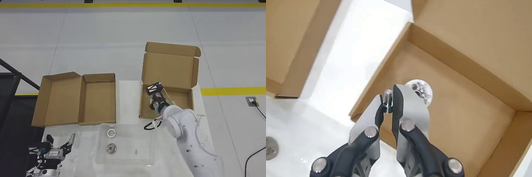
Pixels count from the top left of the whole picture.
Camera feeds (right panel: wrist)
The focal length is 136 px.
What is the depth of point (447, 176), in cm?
6.5
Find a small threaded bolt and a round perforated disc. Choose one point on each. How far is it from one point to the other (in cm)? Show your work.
Small threaded bolt: pixel (387, 101), depth ~ 12.2 cm
Round perforated disc: pixel (423, 93), depth ~ 25.5 cm
Difference in the image plane ~ 6.3 cm
Depth difference = 25.5 - 12.2 = 13.3 cm
Straight-line distance = sqrt(difference in the image plane**2 + depth difference**2) = sqrt(6.3**2 + 13.3**2) = 14.7 cm
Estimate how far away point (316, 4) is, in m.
0.322
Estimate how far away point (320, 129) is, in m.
0.313
